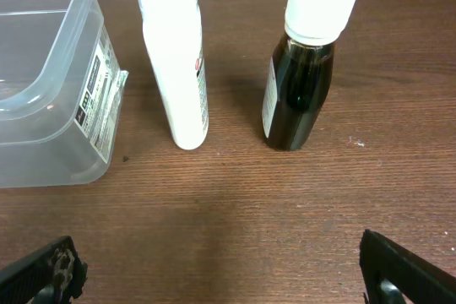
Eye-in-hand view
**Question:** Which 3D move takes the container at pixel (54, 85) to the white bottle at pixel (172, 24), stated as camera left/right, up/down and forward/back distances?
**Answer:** Right 54 millimetres; up 29 millimetres; forward 3 millimetres

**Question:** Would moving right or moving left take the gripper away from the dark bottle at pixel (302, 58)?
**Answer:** Left

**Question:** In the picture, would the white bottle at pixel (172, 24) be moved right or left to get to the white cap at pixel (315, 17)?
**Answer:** Right

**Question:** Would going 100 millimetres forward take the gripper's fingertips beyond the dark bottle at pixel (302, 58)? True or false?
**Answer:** True

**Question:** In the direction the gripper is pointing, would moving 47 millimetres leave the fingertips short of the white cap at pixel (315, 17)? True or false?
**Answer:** True

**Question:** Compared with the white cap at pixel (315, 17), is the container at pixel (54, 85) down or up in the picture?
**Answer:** Down

